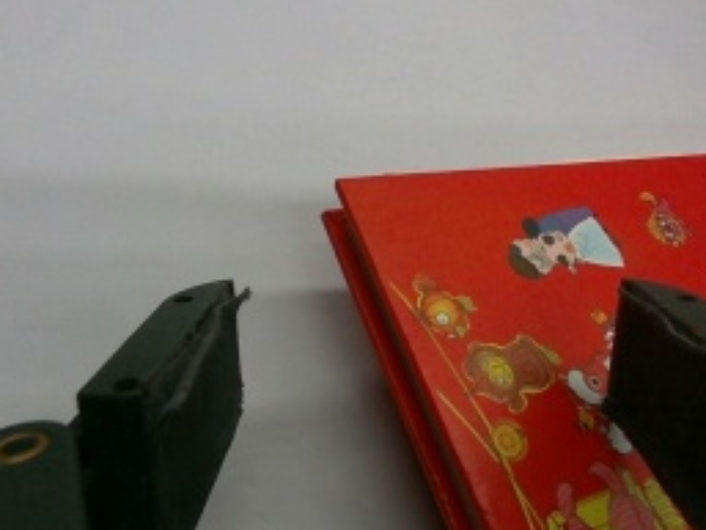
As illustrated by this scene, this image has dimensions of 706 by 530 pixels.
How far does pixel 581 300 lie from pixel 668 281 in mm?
22

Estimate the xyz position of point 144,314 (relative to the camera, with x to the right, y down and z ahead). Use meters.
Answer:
(-0.045, 0.011, 0.131)

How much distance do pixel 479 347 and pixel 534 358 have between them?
11 mm

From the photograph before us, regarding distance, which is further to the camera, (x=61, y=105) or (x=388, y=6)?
(x=388, y=6)

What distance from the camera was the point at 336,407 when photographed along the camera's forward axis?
0.131m

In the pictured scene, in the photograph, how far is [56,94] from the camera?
0.160 meters

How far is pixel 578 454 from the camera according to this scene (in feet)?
0.304

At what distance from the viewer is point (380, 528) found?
0.118 m

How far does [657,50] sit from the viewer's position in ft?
0.896

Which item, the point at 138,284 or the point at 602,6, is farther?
the point at 602,6

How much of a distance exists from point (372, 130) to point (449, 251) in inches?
3.07

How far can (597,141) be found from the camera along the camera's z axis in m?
0.216

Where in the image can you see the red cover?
(685, 259)

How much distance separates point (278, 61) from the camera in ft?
0.628

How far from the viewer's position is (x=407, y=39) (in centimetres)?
21.9

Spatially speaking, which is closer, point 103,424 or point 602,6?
point 103,424

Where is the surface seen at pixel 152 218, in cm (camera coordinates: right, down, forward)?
(-4.8, -1.1, 14.6)

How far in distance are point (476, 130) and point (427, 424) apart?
0.124 metres
